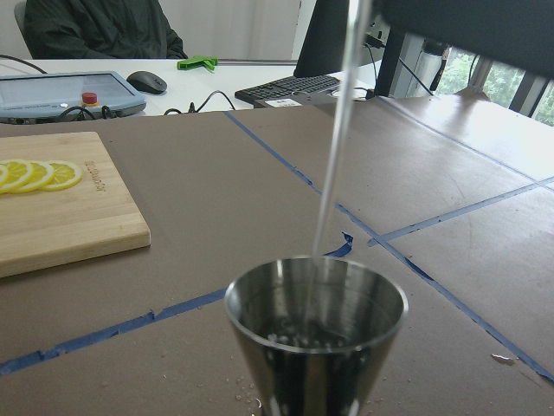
> Please report the distance between the lens and the surface at (433, 70).
A: 1159.7 centimetres
B: 112.7 centimetres
C: 533.2 centimetres
D: 245.2 centimetres
B
> What is the depth value of the surface at (97, 142)?
A: 28.1 centimetres
B: 51.8 centimetres
B
> What's the distance to the surface at (99, 390) from the camera position?
A: 2.9 centimetres
B: 6.1 centimetres
C: 12.7 centimetres
D: 26.8 centimetres
D
> If I'm looking through this camera, how far away is the surface at (251, 146)?
A: 420.6 centimetres
B: 62.3 centimetres
C: 222.5 centimetres
D: 117.7 centimetres
B
